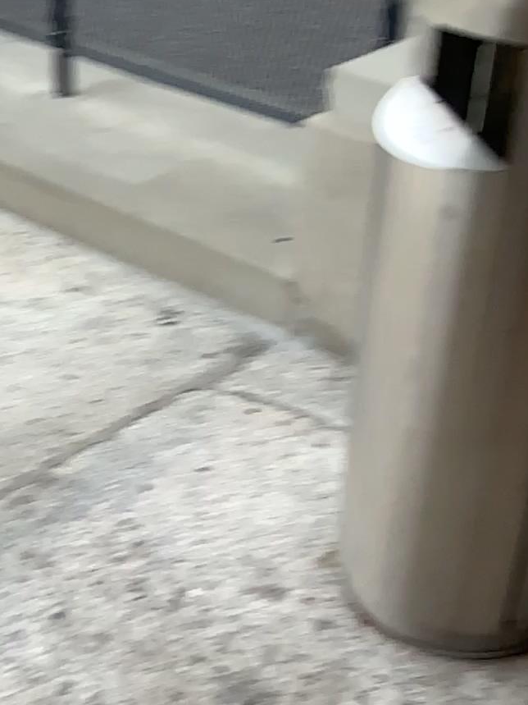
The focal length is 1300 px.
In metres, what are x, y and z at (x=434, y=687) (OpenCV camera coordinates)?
(0.26, 0.51, 1.98)

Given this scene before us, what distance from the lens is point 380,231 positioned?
1.98 meters

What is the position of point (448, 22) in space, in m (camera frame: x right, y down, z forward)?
(0.22, -0.40, 1.68)

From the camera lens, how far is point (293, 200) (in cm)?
299

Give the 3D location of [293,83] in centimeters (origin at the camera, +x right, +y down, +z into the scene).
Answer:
(7, -64, 323)

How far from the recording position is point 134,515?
233cm

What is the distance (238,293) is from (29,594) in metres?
1.06

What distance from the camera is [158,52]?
3.50 metres

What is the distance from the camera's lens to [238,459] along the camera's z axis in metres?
2.49

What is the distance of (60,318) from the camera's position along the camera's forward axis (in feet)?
9.71

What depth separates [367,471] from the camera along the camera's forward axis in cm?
203

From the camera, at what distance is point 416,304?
1752mm

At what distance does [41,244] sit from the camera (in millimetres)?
3297
